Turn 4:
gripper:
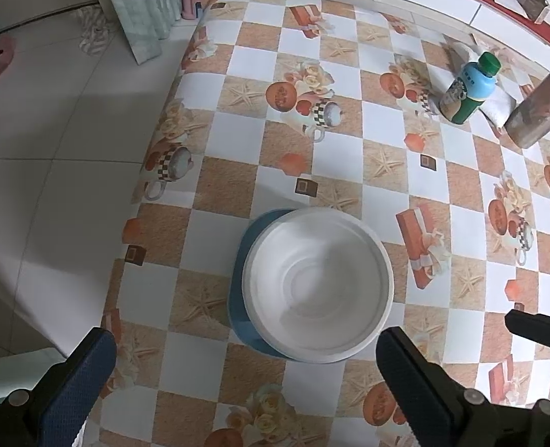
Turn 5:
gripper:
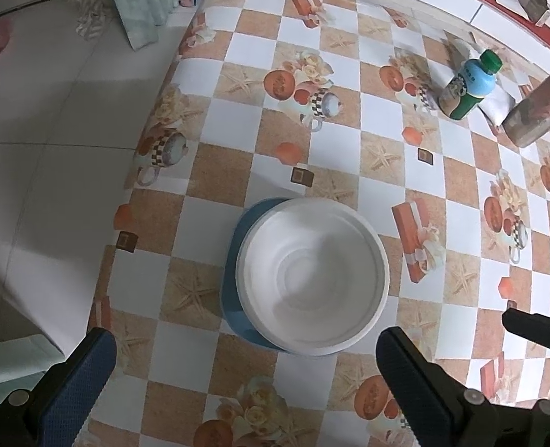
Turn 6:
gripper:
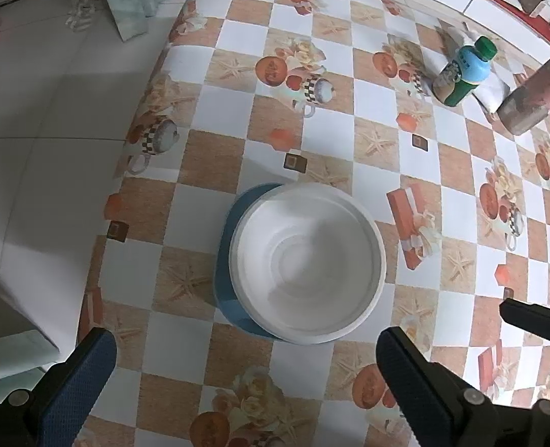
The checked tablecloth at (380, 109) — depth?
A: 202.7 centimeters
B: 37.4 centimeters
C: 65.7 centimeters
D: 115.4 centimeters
B
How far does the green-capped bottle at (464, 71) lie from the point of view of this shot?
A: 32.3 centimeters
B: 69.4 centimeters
A
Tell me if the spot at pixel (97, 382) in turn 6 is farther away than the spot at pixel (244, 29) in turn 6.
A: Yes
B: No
B
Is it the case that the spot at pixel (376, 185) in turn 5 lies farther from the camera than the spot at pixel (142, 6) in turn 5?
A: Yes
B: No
B
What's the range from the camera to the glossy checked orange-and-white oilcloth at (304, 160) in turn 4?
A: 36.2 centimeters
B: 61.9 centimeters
A
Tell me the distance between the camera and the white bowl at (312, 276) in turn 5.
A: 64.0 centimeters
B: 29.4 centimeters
B
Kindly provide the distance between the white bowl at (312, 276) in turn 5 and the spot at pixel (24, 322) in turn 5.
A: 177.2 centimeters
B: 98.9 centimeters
B
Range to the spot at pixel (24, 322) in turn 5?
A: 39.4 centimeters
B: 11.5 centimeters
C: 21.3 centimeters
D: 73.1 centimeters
D
